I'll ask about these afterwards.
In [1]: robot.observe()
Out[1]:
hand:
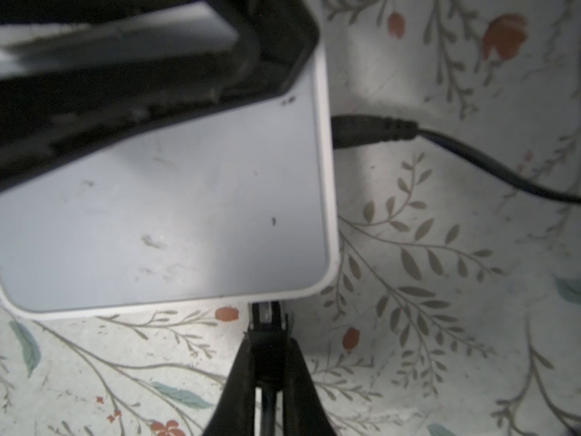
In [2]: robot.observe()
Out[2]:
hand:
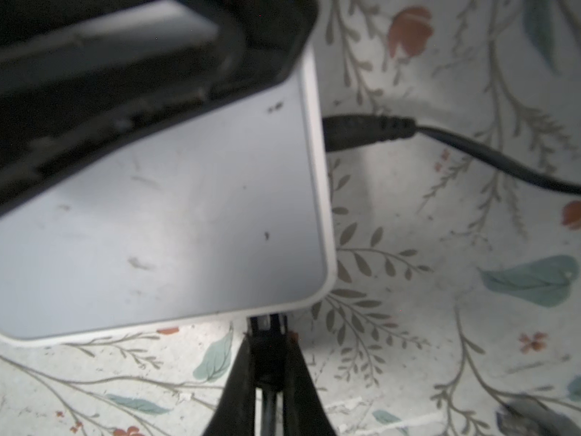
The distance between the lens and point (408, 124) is 69 mm.
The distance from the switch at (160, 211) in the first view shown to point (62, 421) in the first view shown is 124 mm.
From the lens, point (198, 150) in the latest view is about 59 mm away.
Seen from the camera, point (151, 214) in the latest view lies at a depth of 63 mm.
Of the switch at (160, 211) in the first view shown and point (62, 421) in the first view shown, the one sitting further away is point (62, 421) in the first view shown.
